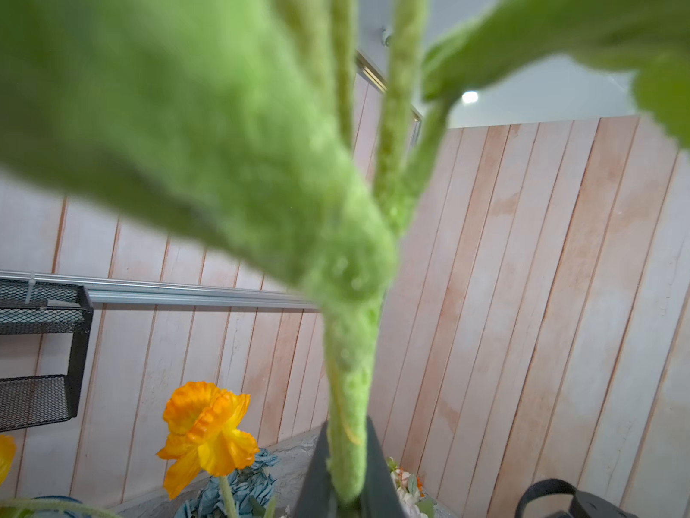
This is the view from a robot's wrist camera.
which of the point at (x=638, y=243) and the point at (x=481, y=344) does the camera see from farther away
the point at (x=481, y=344)
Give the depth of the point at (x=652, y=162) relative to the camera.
597 mm
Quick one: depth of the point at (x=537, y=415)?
669 mm
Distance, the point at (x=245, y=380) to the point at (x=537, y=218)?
805 mm
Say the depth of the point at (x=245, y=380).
694 mm
